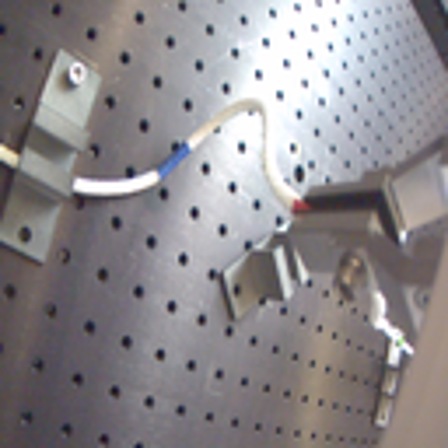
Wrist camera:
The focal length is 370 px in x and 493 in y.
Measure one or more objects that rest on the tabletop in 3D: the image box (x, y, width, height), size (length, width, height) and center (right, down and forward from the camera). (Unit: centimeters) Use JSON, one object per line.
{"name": "gray metal bracket", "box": [224, 228, 84, 90], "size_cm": [7.1, 3.9, 2.9], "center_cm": [3.6, 2.6, 26.9]}

